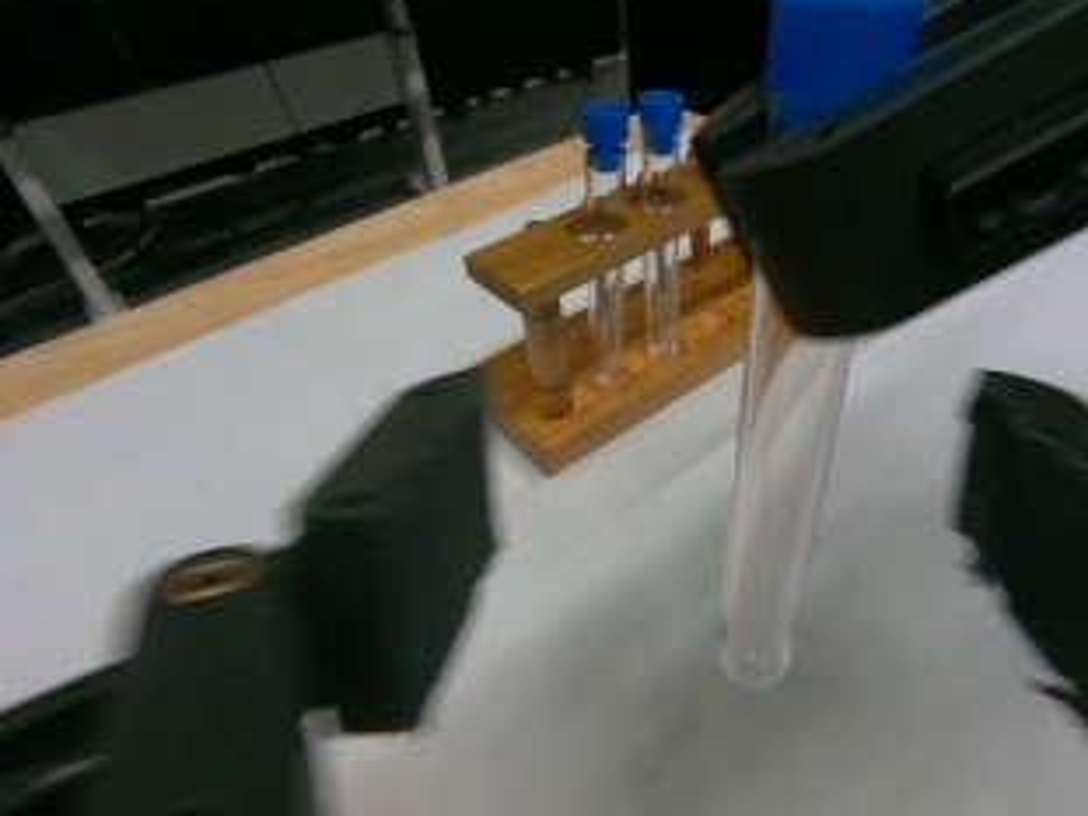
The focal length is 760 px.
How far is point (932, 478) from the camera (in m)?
0.29
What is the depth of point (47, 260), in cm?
174.7
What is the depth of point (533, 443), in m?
0.30
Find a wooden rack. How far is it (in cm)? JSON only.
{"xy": [557, 415], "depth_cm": 30.3}
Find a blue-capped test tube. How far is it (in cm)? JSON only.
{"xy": [844, 26], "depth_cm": 7.8}
